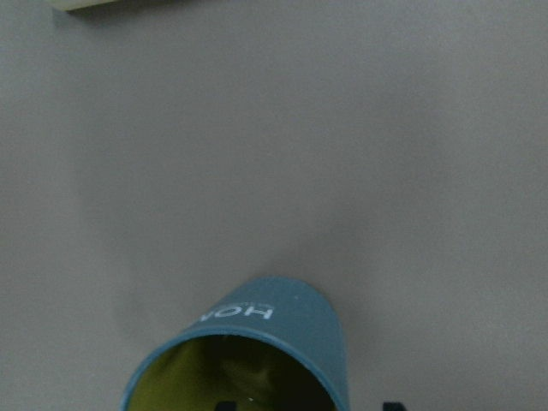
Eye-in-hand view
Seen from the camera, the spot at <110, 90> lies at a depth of 9.5 in.
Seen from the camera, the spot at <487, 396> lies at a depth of 8.4 in.
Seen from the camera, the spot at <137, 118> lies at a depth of 9.4 in.
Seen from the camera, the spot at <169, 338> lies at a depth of 9.6 in.
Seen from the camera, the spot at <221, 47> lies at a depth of 9.0 in.
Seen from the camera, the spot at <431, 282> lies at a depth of 8.5 in.
